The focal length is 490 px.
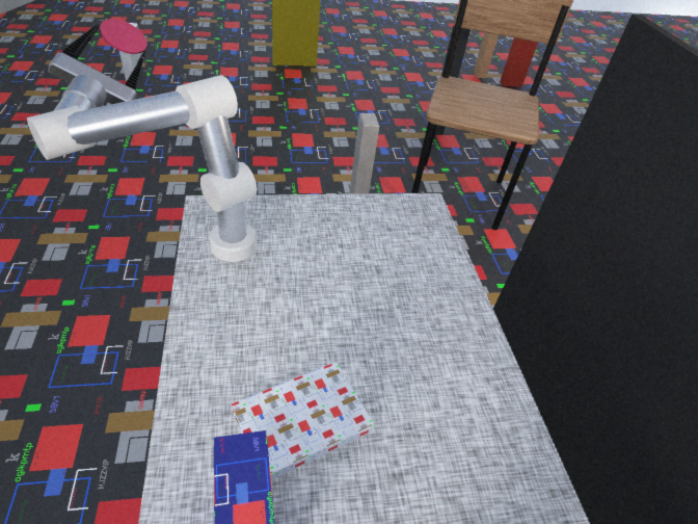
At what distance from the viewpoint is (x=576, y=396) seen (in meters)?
1.149

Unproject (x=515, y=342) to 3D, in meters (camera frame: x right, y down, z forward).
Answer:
(0.474, 0.230, 1.418)

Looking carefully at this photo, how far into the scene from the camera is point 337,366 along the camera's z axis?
0.778 meters

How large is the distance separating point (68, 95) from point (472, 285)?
787 mm

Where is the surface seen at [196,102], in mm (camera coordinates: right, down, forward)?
(-234, -245, 754)

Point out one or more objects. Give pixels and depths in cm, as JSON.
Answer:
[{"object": "coaster", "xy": [123, 35], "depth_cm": 95.8}, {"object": "book", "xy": [304, 417], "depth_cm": 71.1}]

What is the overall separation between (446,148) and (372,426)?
218.3 cm

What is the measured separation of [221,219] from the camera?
89.6 centimetres

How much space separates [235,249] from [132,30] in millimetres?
493

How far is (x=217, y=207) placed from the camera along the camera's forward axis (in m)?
0.854

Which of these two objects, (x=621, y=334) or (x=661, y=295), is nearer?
(x=661, y=295)

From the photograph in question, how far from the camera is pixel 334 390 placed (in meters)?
0.747

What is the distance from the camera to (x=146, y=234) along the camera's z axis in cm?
196.1

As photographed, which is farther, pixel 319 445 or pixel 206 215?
pixel 206 215

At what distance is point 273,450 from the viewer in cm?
67.1

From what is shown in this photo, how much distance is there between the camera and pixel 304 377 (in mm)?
757

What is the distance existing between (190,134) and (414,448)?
221.4cm

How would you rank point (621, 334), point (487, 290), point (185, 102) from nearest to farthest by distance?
1. point (185, 102)
2. point (621, 334)
3. point (487, 290)
